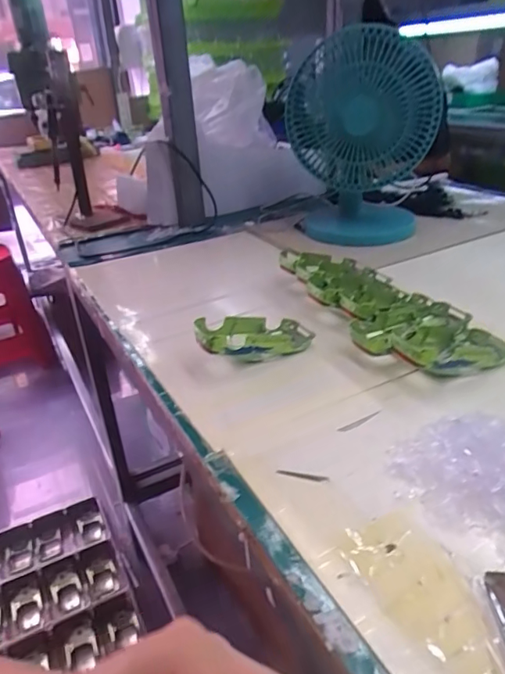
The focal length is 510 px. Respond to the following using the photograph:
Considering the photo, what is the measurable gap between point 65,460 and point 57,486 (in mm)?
86

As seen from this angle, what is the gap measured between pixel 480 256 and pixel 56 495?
1.445m

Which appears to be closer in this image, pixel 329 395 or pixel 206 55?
pixel 329 395

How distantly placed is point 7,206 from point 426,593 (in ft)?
7.491

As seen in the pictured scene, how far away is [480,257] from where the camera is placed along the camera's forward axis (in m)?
0.729

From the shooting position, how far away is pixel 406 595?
0.303 metres

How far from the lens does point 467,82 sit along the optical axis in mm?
2336

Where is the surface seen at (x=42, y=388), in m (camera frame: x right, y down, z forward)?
(-0.848, 0.210, 2.058)

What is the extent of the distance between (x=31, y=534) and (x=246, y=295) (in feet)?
2.879

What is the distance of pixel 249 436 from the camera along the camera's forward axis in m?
0.436

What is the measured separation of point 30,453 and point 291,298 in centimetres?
136.3

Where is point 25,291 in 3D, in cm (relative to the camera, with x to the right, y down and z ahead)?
(-96.4, -19.4, 216.0)

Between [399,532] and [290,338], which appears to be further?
[290,338]

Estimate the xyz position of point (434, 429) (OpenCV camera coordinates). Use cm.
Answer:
(14.9, 7.6, 41.8)

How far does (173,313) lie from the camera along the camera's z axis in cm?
65.3

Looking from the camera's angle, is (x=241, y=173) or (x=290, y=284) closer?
(x=290, y=284)

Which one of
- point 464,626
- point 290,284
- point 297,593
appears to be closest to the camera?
point 464,626

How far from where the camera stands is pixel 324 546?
13.21 inches

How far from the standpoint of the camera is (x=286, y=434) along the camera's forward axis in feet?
1.424

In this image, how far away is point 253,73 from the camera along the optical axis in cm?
83.9

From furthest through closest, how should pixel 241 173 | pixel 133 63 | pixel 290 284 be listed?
pixel 133 63 → pixel 241 173 → pixel 290 284

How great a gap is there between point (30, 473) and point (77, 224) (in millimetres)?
977

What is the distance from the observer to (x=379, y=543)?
0.335 meters
